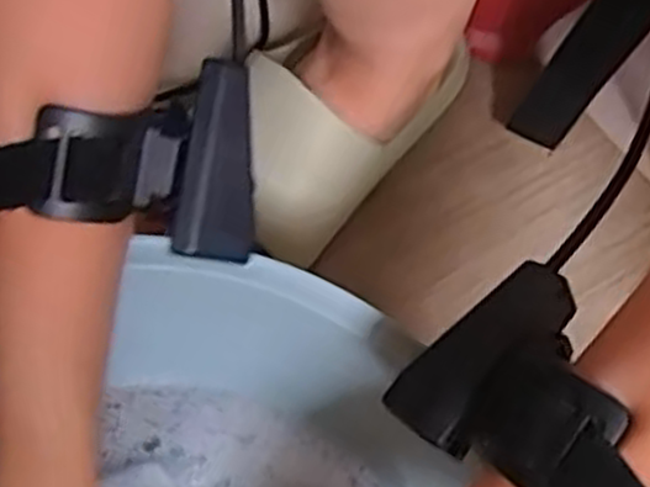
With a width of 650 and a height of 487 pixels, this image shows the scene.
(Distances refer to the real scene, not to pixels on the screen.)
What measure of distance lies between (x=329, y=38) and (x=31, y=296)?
0.228 meters

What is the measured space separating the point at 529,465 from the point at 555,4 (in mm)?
365

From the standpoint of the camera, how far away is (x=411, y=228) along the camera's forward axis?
51.3cm

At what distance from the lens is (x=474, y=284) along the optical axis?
0.501 meters

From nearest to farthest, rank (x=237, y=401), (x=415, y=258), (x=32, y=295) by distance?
(x=32, y=295), (x=237, y=401), (x=415, y=258)

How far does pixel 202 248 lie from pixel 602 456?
0.468 ft

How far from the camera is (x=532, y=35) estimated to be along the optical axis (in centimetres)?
55.7

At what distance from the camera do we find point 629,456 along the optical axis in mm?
243

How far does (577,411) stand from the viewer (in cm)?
25.3

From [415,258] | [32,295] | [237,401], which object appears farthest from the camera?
[415,258]

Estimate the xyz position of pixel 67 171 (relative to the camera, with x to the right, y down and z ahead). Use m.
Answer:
(-0.082, -0.022, 0.274)

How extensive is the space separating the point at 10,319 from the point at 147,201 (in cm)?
6.1

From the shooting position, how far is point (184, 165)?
1.004 feet

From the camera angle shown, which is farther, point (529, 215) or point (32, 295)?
point (529, 215)

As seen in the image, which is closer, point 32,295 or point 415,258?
point 32,295

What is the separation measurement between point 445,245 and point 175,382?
17.8cm

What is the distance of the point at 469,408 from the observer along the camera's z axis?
0.295 meters

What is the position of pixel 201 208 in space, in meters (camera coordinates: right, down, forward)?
(-0.044, -0.012, 0.309)

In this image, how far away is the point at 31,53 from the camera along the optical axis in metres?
0.266

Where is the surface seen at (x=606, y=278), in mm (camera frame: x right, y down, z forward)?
(153, 20, 520)

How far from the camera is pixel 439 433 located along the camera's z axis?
293 millimetres
